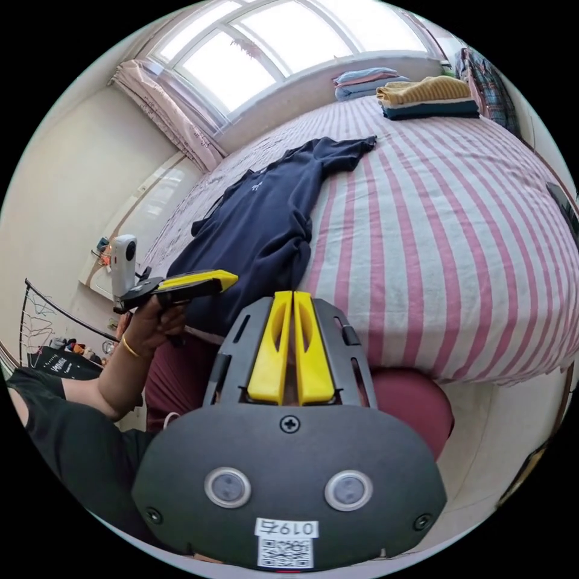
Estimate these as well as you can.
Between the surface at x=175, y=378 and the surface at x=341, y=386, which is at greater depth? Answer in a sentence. The surface at x=175, y=378 is the farther one.
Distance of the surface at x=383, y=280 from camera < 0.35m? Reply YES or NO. YES
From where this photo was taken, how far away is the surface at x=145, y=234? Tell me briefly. Depth: 1.225m.
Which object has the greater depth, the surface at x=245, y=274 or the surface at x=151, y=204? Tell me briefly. Looks like the surface at x=151, y=204.
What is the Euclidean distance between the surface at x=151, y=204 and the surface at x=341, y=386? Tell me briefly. About 2.129m apart.
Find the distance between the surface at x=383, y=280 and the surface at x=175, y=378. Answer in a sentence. That's roughly 0.527m.
